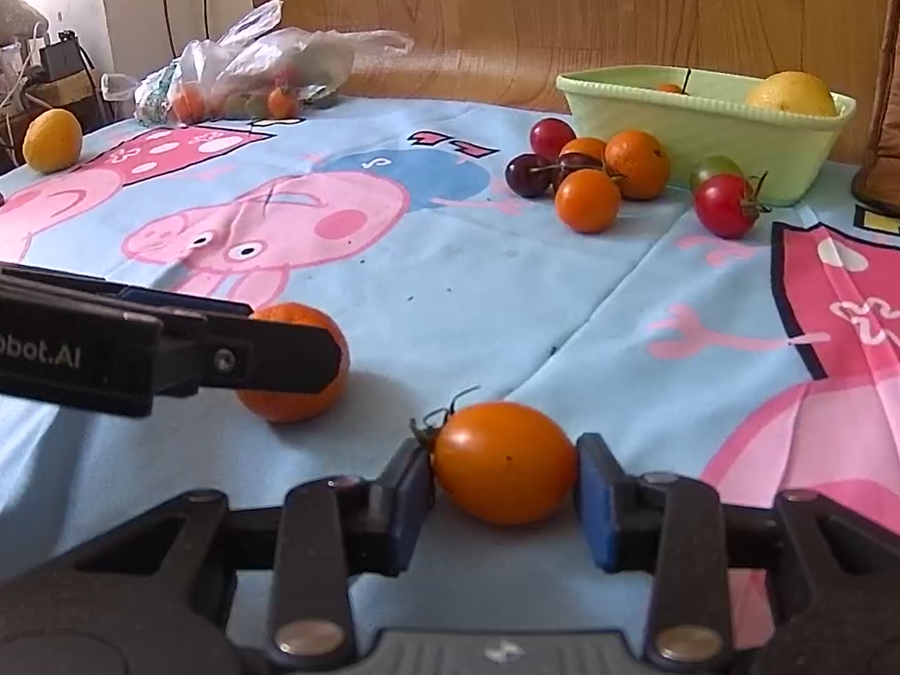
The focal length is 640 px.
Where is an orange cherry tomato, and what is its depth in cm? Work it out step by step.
Pixel: (508, 462)
Edges: (447, 497), (550, 419)
Apparent span = √((550 - 447)² + (497 - 419)²) = 129 px
Real span ≈ 2.9 cm
Depth = focal length · real span / apparent span = 640 · 2.9 / 129 = 14.4 cm
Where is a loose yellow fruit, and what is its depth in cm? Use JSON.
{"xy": [52, 139], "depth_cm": 48.4}
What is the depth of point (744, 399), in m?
0.18
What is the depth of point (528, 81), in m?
0.57
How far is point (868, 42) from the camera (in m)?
0.40
